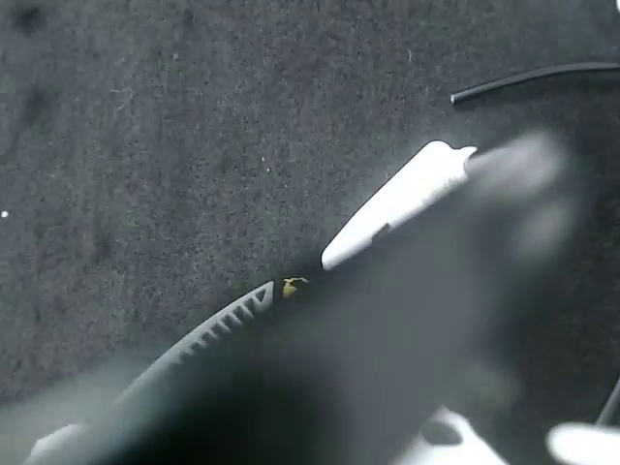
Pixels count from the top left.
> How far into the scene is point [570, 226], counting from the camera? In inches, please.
5.0 in
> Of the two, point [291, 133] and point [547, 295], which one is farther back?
Point [291, 133]
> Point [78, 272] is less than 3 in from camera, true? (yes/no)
No
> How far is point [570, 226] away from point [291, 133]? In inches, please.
3.6 in
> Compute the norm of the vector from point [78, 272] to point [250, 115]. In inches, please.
3.2 in
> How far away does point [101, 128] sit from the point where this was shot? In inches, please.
6.3 in
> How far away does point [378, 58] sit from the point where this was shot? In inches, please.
6.0 in
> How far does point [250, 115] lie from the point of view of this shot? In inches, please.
6.1 in
